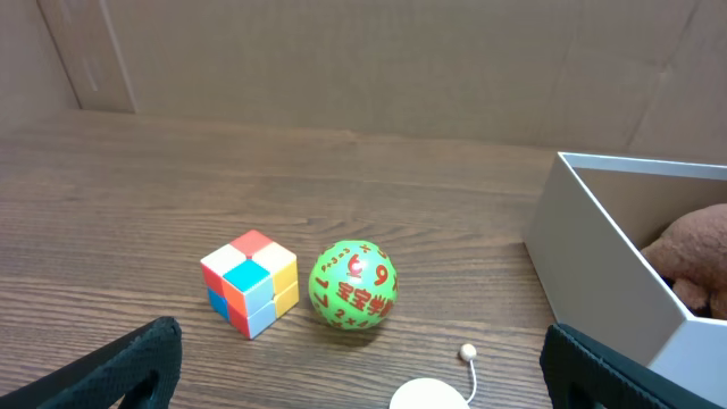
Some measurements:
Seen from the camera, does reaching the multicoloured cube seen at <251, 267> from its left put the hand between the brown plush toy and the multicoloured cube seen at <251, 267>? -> no
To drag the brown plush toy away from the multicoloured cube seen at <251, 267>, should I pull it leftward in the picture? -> no
